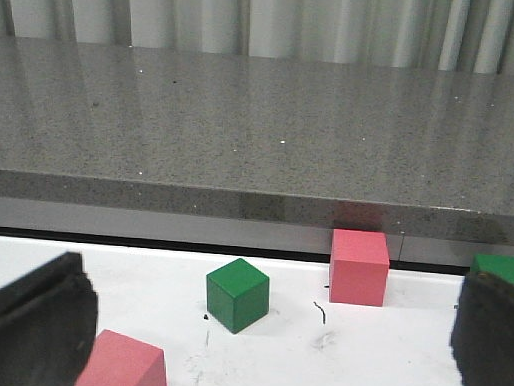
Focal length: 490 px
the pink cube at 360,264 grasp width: 6.2 centimeters
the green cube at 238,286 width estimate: 7.1 centimeters
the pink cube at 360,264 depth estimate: 52.4 centimeters
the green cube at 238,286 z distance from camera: 49.5 centimeters
